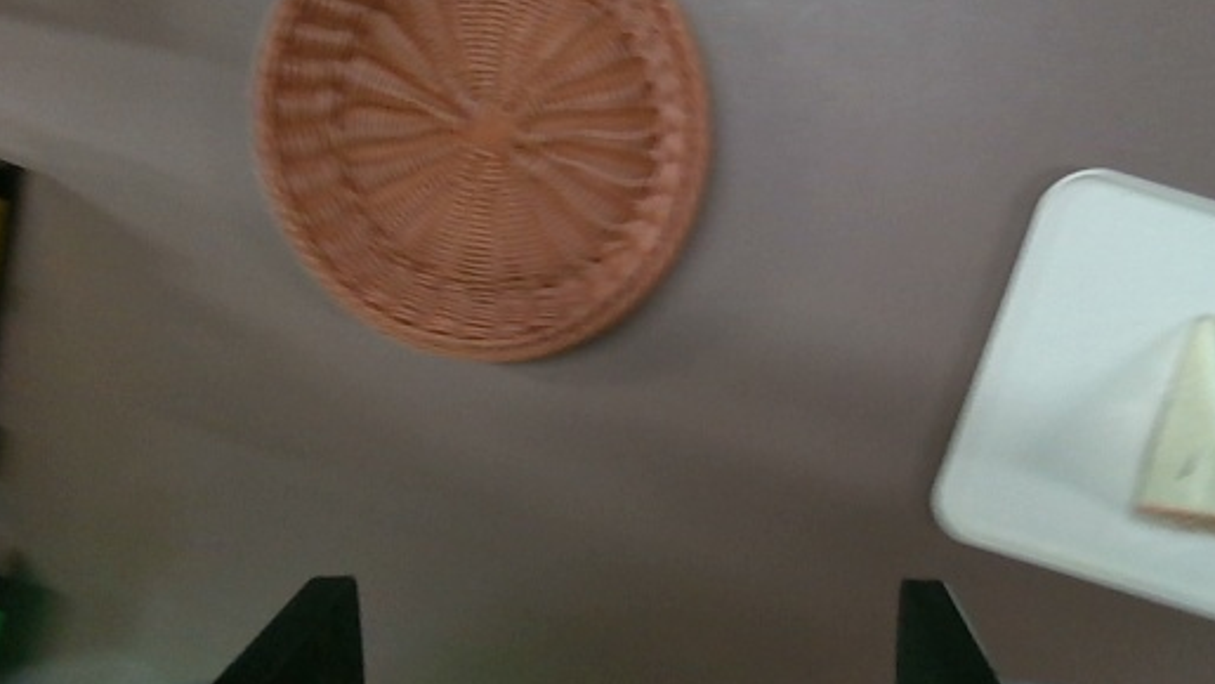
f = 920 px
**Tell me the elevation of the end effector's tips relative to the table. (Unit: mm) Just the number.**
465

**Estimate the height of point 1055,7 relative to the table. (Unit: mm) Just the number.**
0

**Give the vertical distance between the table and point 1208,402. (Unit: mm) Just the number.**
19

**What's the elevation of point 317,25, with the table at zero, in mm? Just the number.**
38

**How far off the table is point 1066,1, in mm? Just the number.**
0

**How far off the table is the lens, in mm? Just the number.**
614

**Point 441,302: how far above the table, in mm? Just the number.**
28

